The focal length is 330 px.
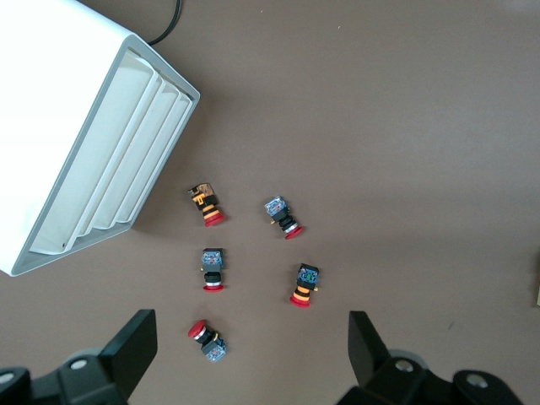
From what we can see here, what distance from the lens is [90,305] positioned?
64.4 cm

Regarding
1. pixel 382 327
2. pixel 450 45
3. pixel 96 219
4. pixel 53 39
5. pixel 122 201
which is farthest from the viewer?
pixel 382 327

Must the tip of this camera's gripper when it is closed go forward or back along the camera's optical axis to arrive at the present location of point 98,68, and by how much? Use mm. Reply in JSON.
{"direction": "forward", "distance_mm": 144}

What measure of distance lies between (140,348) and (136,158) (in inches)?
15.94

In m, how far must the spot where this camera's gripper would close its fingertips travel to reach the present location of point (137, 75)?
0.319

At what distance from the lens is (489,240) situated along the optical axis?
0.615 m

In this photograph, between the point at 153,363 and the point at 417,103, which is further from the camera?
the point at 153,363

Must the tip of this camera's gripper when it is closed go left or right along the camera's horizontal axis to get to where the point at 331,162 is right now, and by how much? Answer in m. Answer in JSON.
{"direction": "right", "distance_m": 0.118}

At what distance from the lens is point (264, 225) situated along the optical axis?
0.619 meters

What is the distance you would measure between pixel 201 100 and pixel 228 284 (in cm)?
34.9

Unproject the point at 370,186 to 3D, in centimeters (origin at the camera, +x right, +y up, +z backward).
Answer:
(18.2, 3.6, -60.7)

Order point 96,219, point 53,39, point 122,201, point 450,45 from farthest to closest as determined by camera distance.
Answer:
point 450,45
point 122,201
point 96,219
point 53,39

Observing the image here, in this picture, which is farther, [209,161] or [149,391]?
[149,391]

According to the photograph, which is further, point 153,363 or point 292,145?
point 153,363

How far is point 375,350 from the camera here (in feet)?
0.379

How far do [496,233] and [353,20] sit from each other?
47.4 centimetres

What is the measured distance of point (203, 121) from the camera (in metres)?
0.598

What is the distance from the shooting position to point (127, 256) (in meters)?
0.631

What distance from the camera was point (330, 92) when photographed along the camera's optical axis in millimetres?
587

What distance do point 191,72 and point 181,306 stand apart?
1.452ft

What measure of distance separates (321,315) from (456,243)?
29.3 cm

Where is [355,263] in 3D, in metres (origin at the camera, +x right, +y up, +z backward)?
(0.159, -0.110, -0.624)

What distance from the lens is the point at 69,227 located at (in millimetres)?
398

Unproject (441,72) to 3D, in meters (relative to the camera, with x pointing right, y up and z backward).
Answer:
(0.302, 0.238, -0.580)

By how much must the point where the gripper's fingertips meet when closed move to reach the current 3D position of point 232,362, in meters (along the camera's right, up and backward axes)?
(-0.070, -0.252, -0.489)

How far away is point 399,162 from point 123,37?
48.3 centimetres

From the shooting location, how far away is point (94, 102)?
0.313 meters
